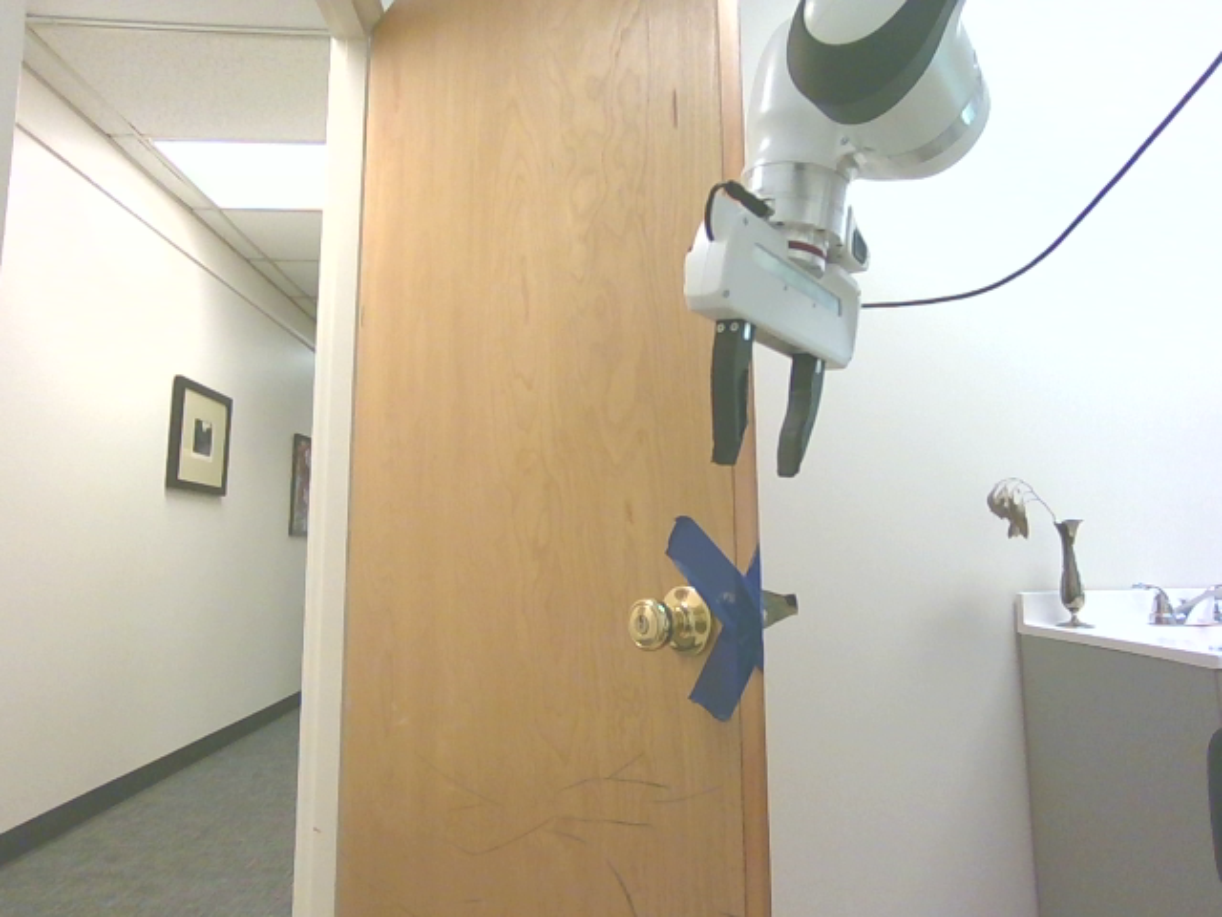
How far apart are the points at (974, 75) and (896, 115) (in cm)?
6.9
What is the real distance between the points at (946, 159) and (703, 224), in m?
0.189
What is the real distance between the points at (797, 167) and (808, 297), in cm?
9.7
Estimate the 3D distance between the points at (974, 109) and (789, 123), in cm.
12.6
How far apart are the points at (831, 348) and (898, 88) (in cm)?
20.7
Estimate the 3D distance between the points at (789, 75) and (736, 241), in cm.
15.3
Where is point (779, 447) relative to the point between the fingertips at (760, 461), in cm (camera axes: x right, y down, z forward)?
2.3, -1.1, 3.6
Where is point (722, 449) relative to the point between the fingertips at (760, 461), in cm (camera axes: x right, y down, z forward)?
-3.4, -0.8, -3.2
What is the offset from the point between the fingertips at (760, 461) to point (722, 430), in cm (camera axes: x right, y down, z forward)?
-3.4, -2.2, -3.3
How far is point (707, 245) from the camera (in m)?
0.516
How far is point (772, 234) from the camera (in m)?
0.545
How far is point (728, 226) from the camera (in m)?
0.510
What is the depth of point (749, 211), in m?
0.525
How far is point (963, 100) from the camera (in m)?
0.500
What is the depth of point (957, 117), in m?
0.508
